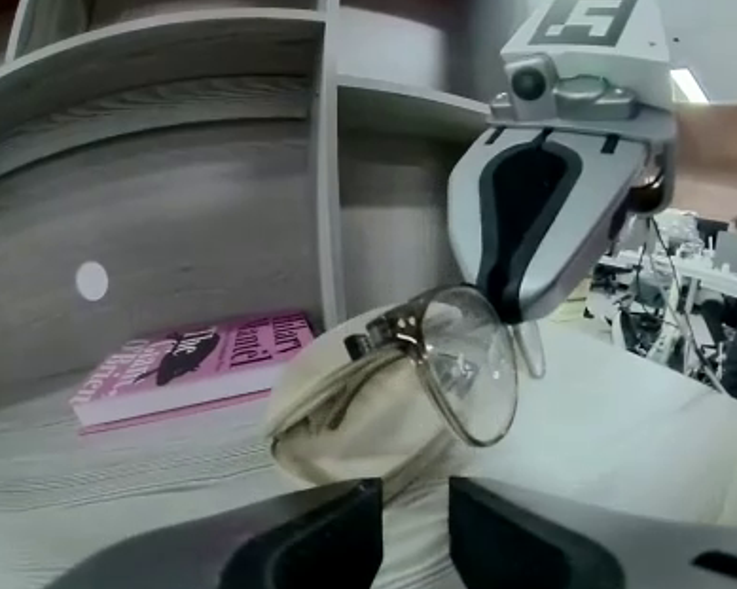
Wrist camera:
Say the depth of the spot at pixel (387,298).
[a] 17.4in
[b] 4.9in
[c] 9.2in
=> [a]
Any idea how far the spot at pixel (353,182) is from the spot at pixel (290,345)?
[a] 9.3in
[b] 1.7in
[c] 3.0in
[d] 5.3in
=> [a]
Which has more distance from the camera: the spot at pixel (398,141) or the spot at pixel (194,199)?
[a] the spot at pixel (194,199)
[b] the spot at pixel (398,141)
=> [b]
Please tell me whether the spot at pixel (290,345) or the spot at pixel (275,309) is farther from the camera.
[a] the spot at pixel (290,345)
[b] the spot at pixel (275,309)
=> [b]
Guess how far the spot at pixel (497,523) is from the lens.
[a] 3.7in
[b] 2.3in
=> [b]
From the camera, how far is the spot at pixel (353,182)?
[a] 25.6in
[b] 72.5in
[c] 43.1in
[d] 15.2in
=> [d]
